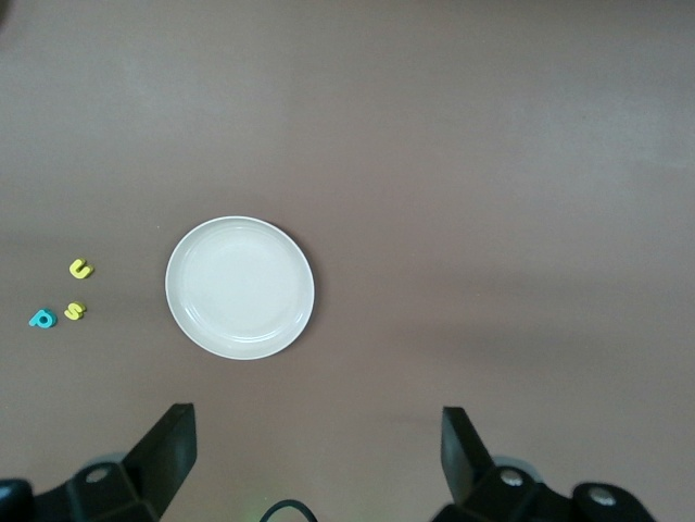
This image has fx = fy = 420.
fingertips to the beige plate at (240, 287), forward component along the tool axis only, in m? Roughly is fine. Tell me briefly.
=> 0.42 m.
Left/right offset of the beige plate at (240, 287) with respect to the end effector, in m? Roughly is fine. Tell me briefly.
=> Estimate: 0.14 m left.
